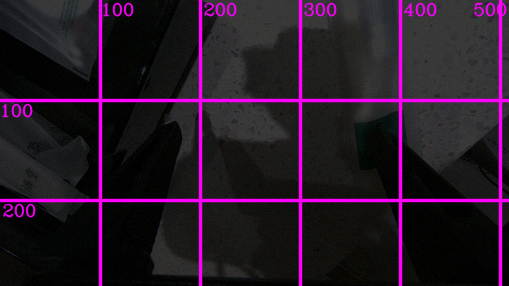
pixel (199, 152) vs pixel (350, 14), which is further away pixel (199, 152)
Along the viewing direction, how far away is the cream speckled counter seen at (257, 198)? about 0.178 m
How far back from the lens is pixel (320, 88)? about 0.147 m
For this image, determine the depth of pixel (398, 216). about 0.095 m
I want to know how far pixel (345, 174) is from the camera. about 0.160 m
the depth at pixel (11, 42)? about 0.168 m
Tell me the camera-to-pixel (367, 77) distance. about 0.131 m
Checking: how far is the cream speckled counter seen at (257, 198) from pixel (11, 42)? about 0.193 m
